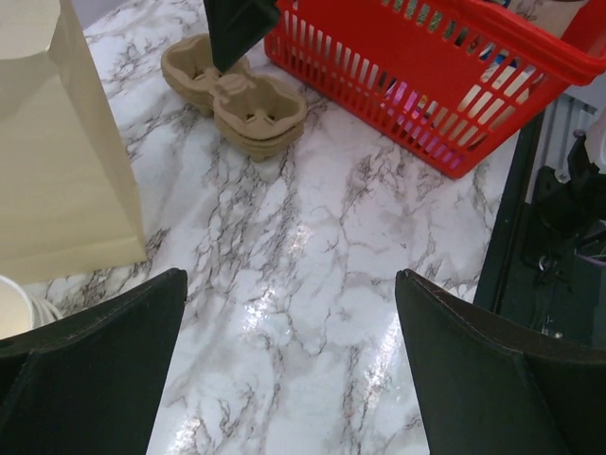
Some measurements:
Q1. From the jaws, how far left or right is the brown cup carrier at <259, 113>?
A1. 5.8 centimetres to the left

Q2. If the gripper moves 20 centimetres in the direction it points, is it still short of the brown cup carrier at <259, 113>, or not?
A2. yep

